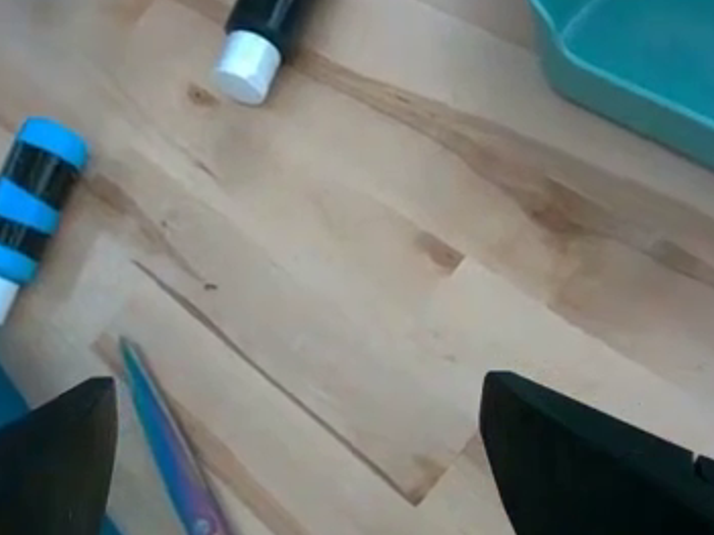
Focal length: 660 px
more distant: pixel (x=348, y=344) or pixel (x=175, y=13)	Pixel (x=175, y=13)
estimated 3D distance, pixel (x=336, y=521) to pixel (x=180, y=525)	65 mm
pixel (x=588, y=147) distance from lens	274 mm
